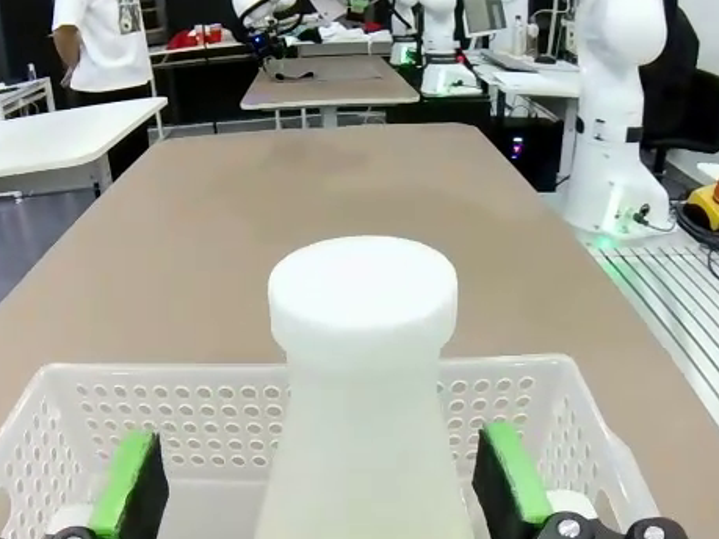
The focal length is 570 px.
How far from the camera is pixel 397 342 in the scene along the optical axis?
138 mm

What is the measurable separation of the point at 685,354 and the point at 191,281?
22.54 inches

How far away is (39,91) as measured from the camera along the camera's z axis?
3.500 metres

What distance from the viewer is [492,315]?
445 millimetres

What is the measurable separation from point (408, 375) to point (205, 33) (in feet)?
13.876

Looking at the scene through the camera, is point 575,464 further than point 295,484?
Yes

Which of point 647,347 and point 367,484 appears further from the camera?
point 647,347

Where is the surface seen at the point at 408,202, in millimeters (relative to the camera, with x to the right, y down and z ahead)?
(58, -79, 667)

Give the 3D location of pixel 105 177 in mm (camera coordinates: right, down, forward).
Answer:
(-582, -216, 1208)

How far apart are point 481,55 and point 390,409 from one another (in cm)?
270.3

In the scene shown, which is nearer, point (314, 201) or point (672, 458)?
point (672, 458)

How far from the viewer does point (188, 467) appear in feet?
0.955

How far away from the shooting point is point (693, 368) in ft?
1.931

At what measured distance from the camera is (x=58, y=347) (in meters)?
0.409

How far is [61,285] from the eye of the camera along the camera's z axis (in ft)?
1.640

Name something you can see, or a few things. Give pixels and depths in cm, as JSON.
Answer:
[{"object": "frosted flask", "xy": [361, 445], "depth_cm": 14.7}]

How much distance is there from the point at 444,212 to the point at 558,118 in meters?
2.001

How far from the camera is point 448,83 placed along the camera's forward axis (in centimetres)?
192.2
